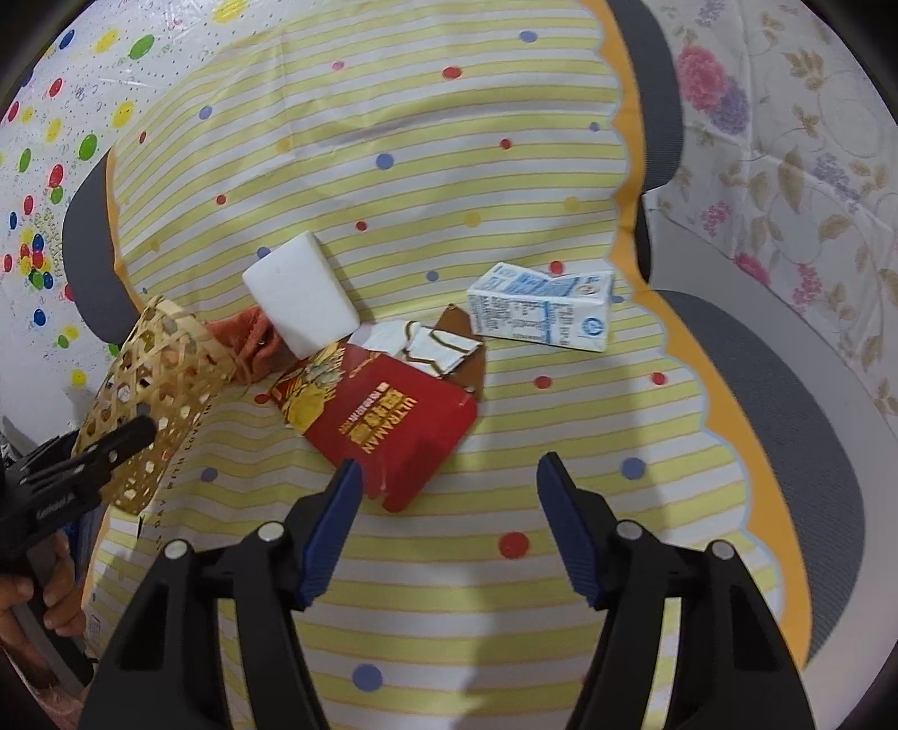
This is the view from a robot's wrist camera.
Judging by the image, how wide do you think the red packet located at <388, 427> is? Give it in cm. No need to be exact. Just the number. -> 8
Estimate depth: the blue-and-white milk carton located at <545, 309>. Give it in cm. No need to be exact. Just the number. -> 23
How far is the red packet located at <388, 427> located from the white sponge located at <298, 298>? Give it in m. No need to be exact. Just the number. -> 0.15
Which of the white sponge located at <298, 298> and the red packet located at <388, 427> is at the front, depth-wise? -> red packet
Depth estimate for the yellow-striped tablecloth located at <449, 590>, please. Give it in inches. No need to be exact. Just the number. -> 6
